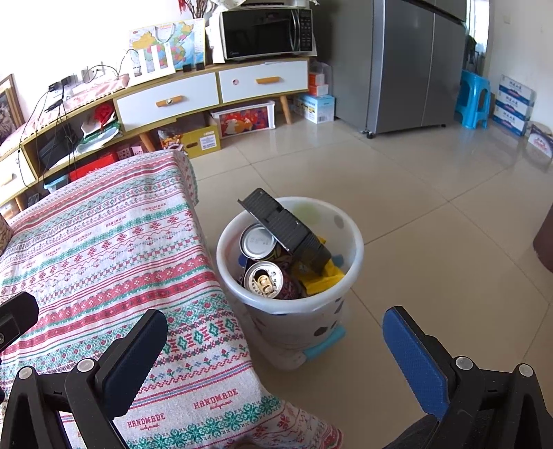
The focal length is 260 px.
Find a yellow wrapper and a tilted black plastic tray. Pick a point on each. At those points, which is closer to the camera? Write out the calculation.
Yellow wrapper: pixel (321, 280), depth ≈ 35.8 cm
Tilted black plastic tray: pixel (286, 225), depth ≈ 30.2 cm
Comparison: 30.2 < 35.8
Answer: tilted black plastic tray
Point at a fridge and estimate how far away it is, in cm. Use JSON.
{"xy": [397, 62], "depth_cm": 97.4}
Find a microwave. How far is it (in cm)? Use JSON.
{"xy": [266, 31], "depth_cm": 93.6}
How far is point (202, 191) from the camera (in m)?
0.975
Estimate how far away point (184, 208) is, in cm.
39.6
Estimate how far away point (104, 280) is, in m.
0.287
